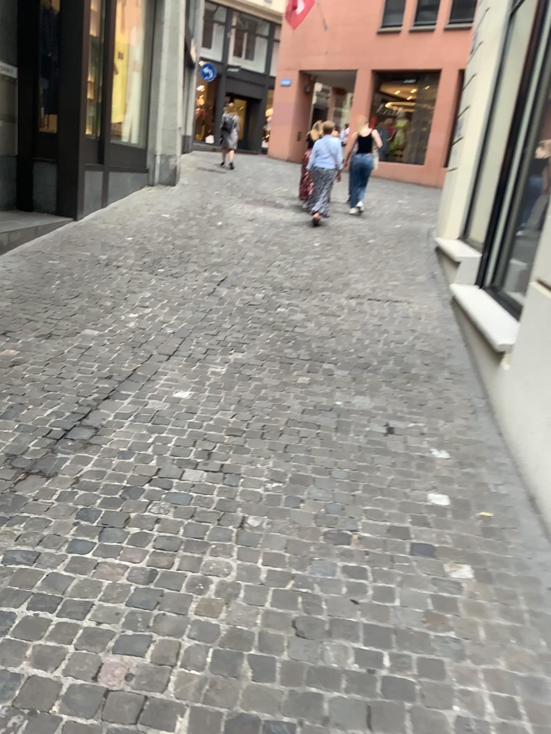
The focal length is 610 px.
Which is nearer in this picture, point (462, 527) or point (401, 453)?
point (462, 527)

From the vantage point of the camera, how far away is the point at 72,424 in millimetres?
3062

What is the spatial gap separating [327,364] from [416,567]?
218 cm

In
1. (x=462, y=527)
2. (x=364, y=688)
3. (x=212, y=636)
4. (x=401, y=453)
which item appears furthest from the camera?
(x=401, y=453)

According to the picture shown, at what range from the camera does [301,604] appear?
77.8 inches

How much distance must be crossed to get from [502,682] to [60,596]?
134 cm

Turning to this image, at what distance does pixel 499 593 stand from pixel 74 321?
3431 mm

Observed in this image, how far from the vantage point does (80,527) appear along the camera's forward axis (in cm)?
225

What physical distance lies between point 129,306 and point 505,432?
3004 millimetres

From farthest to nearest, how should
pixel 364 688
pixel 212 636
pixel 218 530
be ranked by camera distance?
pixel 218 530 → pixel 212 636 → pixel 364 688

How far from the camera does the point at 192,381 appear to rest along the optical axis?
3773 millimetres

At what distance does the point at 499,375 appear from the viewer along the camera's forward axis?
12.1 ft

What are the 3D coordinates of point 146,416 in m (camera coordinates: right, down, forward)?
(-0.68, 0.30, 3.25)

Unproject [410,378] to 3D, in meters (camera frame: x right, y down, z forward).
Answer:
(0.94, 0.13, 4.19)

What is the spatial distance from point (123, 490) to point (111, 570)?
532 millimetres

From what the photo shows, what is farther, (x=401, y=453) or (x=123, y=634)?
(x=401, y=453)

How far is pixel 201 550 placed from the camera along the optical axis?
219 cm

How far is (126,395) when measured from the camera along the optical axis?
347 centimetres

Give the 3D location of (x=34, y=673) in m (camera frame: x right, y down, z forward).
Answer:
(-0.63, 0.83, 1.60)

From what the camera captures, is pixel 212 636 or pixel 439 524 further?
pixel 439 524

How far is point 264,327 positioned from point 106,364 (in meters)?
1.44

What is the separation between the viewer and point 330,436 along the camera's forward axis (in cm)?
324

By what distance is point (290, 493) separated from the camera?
8.70ft
